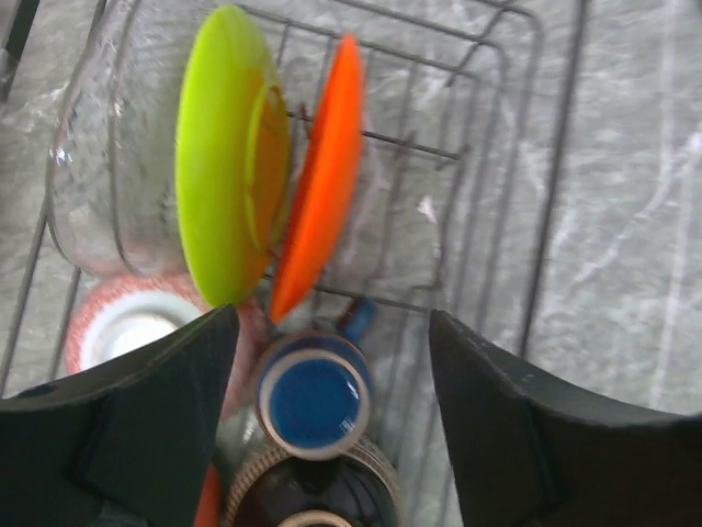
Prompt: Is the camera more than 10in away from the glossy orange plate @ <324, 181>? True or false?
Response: False.

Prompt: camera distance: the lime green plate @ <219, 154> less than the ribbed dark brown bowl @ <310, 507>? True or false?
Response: True.

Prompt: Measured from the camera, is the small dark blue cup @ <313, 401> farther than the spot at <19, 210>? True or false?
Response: False.

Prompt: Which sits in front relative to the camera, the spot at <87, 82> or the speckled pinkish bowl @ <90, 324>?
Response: The spot at <87, 82>.

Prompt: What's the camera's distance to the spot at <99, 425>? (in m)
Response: 0.07m.

